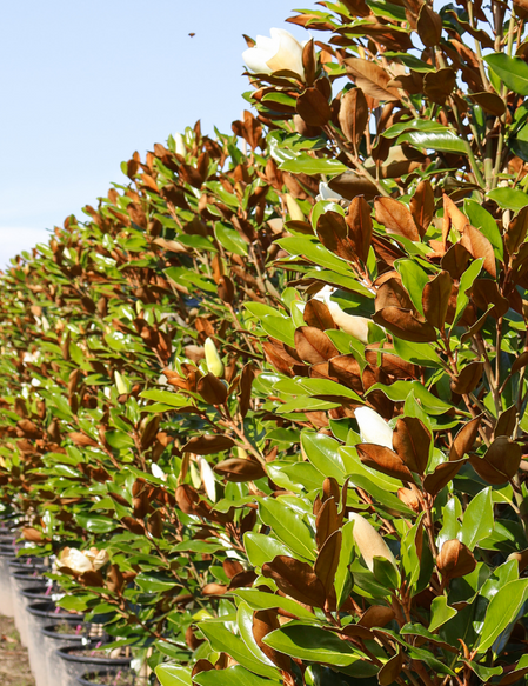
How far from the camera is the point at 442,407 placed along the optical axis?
3.93ft

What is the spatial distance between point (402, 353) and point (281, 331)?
0.36 m

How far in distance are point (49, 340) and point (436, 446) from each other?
3.25 metres

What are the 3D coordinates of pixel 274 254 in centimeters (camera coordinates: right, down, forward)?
(3, -26, 264)

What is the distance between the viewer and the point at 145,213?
3.42 metres

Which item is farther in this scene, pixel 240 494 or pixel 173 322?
pixel 173 322

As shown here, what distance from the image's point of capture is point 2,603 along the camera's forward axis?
26.8 ft

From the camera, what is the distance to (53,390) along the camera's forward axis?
3.73 metres

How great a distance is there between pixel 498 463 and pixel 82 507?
2.50 metres

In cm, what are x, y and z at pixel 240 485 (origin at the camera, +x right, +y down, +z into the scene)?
(-6, 33, 205)

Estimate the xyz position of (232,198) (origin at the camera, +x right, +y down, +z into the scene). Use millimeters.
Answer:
(-89, -402, 2456)

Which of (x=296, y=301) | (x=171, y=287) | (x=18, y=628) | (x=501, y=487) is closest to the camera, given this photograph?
(x=501, y=487)

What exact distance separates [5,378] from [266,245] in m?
5.28

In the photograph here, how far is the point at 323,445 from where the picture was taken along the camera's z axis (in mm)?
1312

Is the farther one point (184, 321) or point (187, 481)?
point (184, 321)

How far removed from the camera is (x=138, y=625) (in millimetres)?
2911

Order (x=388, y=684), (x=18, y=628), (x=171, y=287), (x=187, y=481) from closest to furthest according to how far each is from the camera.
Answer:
(x=388, y=684) < (x=187, y=481) < (x=171, y=287) < (x=18, y=628)

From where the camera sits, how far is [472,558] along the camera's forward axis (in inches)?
41.6

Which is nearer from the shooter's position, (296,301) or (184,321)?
(296,301)

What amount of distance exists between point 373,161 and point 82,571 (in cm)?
163

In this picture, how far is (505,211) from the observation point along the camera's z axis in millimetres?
1598

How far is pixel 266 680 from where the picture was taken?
1.15 metres

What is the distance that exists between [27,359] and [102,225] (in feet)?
4.96
